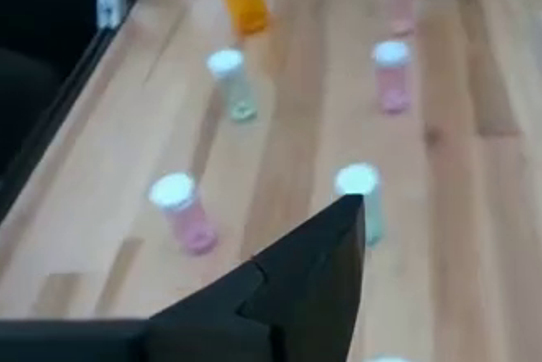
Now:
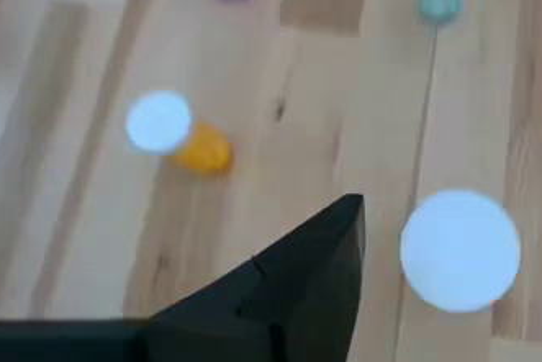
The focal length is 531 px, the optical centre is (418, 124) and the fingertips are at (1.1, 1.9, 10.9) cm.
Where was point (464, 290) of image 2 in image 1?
out of view
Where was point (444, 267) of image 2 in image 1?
out of view
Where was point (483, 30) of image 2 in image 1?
[401, 245]
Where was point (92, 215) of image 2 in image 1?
out of view
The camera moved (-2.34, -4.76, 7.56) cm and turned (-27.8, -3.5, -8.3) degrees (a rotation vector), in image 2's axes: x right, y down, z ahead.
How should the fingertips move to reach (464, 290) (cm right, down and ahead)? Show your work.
Same point in image 1: out of view, so can't triangulate
Depth ≈ 19.3 cm
Right of the camera = (x − centre x) × depth ÷ focal length = (464 − 418) × 19.3 ÷ 531 = 1.7 cm
Down from the camera = (y − centre y) × depth ÷ focal length = (290 − 124) × 19.3 ÷ 531 = 6.0 cm
From the fingertips = (right, down, depth) − fingertips = (1.7, 6.0, 19.3) − (1.1, 1.9, 10.9) = (0.6, 4.1, 8.4) cm
Between the fingers? no
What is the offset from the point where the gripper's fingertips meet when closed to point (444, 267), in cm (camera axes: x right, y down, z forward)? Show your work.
Same point in image 1: out of view, so can't triangulate
Depth ≈ 19.5 cm
Right of the camera = (x − centre x) × depth ÷ focal length = (444 − 418) × 19.5 ÷ 531 = 1.0 cm
Down from the camera = (y − centre y) × depth ÷ focal length = (267 − 124) × 19.5 ÷ 531 = 5.3 cm
From the fingertips = (right, down, depth) − fingertips = (1.0, 5.3, 19.5) − (1.1, 1.9, 10.9) = (-0.1, 3.4, 8.6) cm
Between the fingers? no
